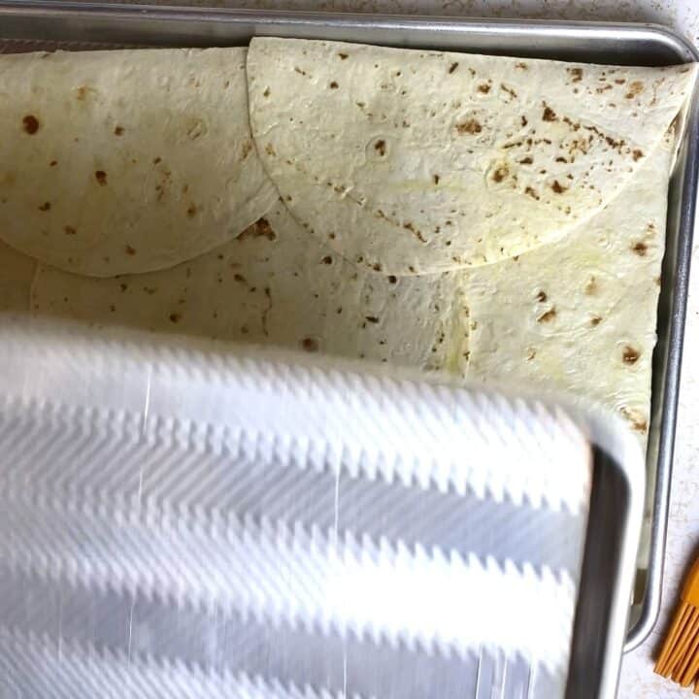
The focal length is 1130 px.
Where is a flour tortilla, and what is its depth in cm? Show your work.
Pixel: (449, 147)
Endpoints: (259, 147), (655, 143)
Span in the image = √((655 − 259)² + (147 − 143)²) = 396 px
Actual span ≈ 21.5 cm
Distance = focal length × actual span ÷ span in the image = 1130 × 21.5 ÷ 396 = 61.4 cm
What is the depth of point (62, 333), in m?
0.440
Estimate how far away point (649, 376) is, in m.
0.599
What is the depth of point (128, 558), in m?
0.431
